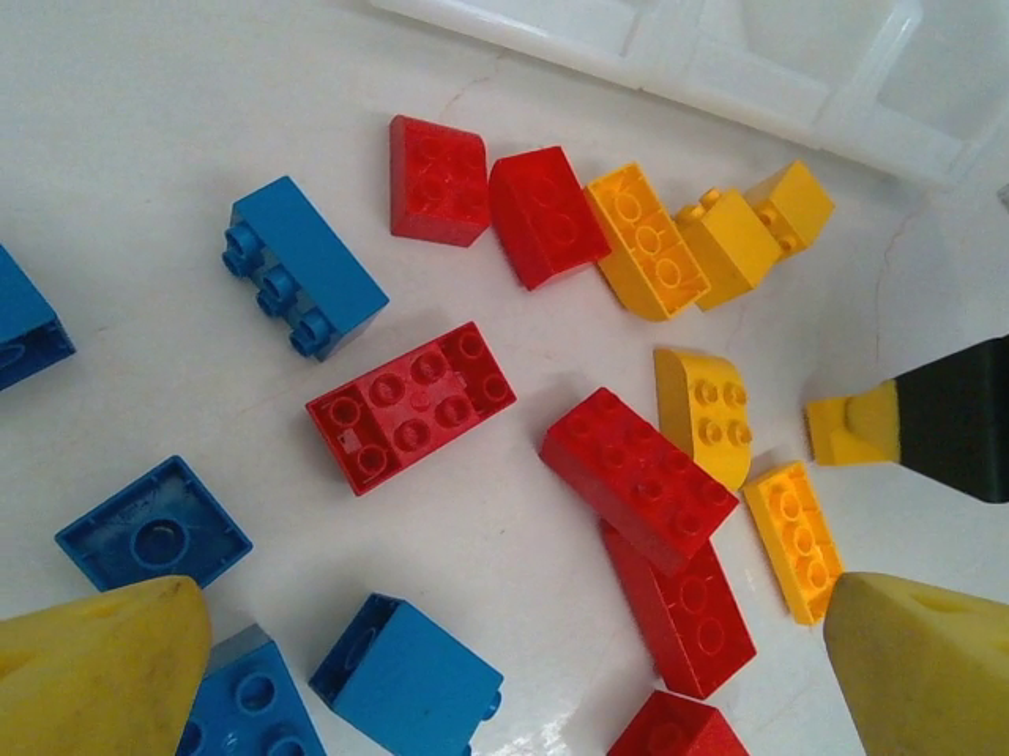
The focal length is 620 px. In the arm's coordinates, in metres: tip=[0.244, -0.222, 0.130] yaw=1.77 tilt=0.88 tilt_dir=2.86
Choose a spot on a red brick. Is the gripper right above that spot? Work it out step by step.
Red brick: at (678, 730)
Spot straight below the gripper: (336, 589)
Error right in the picture ≈ 0.113 m
Error up in the picture ≈ -0.048 m
Picture right, in the arm's axes = (cos(yaw), sin(yaw)) = (cos(1.77), sin(1.77)) = (-0.198, 0.980)
Picture up, in the arm's axes = (-sin(yaw), cos(yaw)) = (-0.980, -0.198)
Move = error right × picture right + error up × picture up = 0.113 × (-0.198, 0.980) + (-0.048) × (-0.980, -0.198) = (0.025, 0.120) m
Goal = tip + move = (0.244, -0.222) + (0.025, 0.120) = (0.269, -0.102) m
Length of the move = √(0.025² + 0.120²) = 0.123 m
Lined up (within 0.02 m)? 0.123 ≥ 0.02, so no
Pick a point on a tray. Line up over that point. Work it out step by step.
Tray: at (757, 65)
Spot straight below the gripper: (336, 589)
Error right in the picture ≈ 0.162 m
Error up in the picture ≈ 0.223 m
Picture right, in the arm's axes = (cos(yaw), sin(yaw)) = (cos(1.77), sin(1.77)) = (-0.198, 0.980)
Picture up, in the arm's axes = (-sin(yaw), cos(yaw)) = (-0.980, -0.198)
Move = error right × picture right + error up × picture up = 0.162 × (-0.198, 0.980) + 0.223 × (-0.980, -0.198) = (-0.251, 0.115) m
Goal = tip + move = (0.244, -0.222) + (-0.251, 0.115) = (-0.007, -0.107) m
Length of the move = √((-0.251)² + 0.115²) = 0.276 m
Lined up before the move (within 0.02 m)? 0.276 ≥ 0.02, so no
